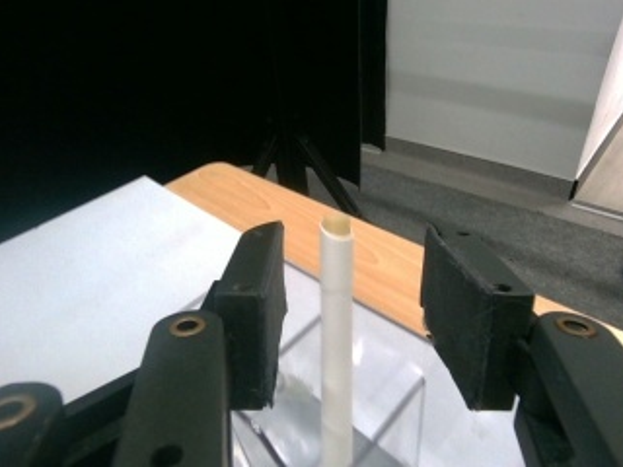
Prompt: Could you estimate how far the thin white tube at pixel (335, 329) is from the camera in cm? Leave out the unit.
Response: 16

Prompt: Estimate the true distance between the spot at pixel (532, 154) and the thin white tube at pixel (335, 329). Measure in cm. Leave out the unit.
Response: 150

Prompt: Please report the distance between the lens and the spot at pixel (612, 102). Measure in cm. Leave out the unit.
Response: 144

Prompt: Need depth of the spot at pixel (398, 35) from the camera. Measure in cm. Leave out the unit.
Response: 153

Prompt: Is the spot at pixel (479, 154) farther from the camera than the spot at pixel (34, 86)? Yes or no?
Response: yes

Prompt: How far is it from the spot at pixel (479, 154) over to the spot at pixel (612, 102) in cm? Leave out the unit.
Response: 46

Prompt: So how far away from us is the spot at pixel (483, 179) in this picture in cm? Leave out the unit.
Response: 157

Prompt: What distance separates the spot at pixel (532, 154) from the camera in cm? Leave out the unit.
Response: 143

